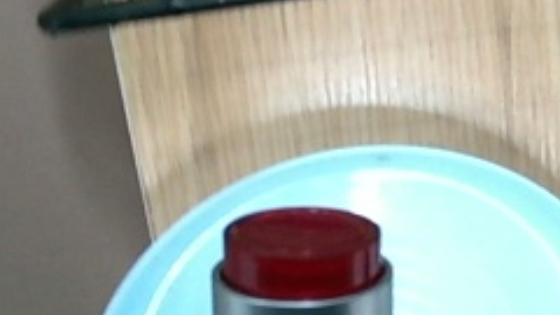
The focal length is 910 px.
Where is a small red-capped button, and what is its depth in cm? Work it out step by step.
Pixel: (304, 250)
Edge pixels: (225, 254), (379, 254)
Apparent size = 379 − 225 = 154 px
Physical size ≈ 2.3 cm
Distance = focal length × physical size ÷ apparent size = 910 × 2.3 ÷ 154 = 13.6 cm
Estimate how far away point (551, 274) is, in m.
0.301
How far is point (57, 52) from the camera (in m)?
0.420
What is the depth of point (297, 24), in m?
0.273
